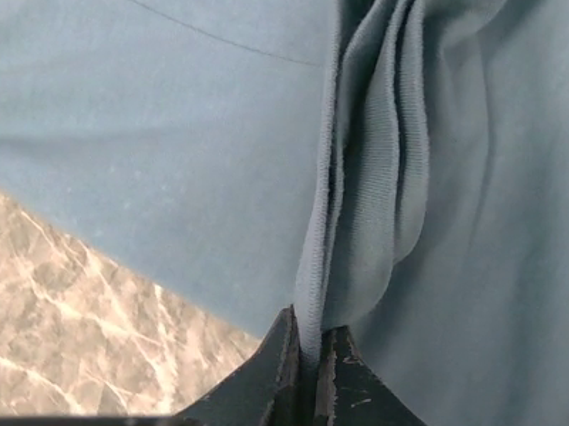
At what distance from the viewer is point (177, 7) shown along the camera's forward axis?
0.821 feet

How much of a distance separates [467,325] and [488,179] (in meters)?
0.051

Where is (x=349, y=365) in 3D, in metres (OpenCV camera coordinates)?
(0.012, 0.029, 0.102)

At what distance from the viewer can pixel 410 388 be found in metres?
0.182

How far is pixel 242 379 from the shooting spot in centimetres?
9.6

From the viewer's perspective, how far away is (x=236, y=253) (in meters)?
0.224

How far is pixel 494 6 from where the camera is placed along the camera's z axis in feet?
0.598

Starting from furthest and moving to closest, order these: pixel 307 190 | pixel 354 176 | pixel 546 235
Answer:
pixel 307 190 → pixel 546 235 → pixel 354 176

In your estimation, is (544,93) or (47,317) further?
(47,317)

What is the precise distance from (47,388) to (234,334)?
3.44 inches

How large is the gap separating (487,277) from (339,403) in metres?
0.118

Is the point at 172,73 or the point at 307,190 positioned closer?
the point at 307,190

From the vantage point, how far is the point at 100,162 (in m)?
0.250

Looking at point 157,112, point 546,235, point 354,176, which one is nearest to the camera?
point 354,176

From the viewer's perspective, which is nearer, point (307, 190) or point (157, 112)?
point (307, 190)

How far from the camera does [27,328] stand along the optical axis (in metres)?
0.248

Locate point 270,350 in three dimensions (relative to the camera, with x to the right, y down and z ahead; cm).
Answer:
(-0.3, 2.8, 11.2)

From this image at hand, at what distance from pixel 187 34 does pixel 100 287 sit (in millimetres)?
113

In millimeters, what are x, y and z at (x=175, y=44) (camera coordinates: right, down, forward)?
(-45, -71, 247)

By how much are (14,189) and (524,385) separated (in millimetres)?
227

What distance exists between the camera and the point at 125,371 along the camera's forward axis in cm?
23.1

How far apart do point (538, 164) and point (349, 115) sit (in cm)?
7.9

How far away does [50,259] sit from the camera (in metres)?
0.250
